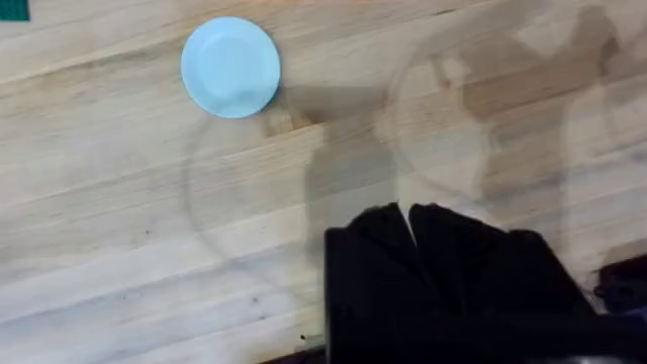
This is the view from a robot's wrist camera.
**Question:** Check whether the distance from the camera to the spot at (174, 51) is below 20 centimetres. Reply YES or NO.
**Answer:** NO

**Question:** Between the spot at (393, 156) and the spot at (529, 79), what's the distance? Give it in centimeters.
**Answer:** About 19.5 centimetres

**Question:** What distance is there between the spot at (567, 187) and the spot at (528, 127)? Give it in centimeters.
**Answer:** About 9.9 centimetres

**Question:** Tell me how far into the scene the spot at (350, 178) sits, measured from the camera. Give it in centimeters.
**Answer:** About 46.7 centimetres

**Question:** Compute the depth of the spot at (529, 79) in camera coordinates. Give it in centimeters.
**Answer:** About 46.3 centimetres

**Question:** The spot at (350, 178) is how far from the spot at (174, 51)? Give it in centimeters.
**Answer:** About 25.9 centimetres

